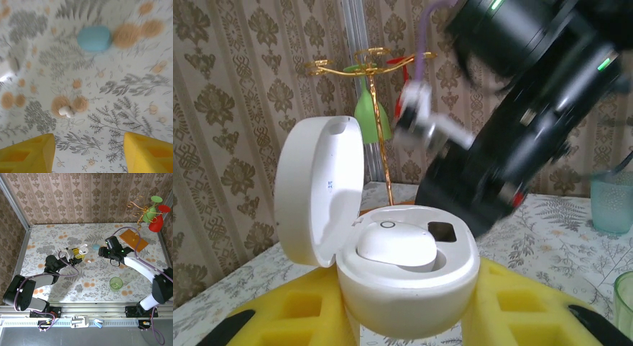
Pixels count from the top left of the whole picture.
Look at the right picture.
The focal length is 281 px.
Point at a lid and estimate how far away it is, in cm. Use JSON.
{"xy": [320, 191], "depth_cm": 8.1}
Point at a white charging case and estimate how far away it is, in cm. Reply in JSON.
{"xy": [410, 288], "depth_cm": 6.0}
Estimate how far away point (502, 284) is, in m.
0.071
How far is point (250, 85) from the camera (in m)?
0.546
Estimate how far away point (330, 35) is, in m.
0.729
